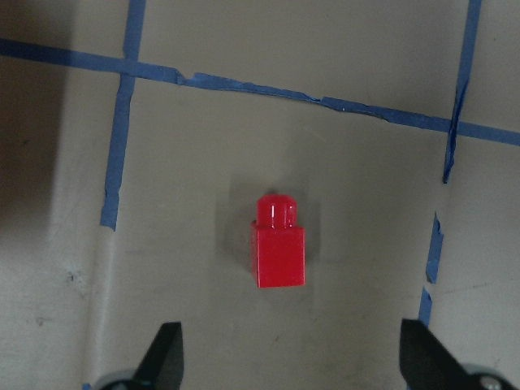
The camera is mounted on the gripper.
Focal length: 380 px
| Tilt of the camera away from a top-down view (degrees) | 10 |
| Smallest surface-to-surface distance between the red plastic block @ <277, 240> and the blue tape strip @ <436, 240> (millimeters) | 108 |
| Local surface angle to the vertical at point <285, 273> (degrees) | 86 |
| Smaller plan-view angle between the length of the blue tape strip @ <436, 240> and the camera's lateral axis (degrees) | 83 |
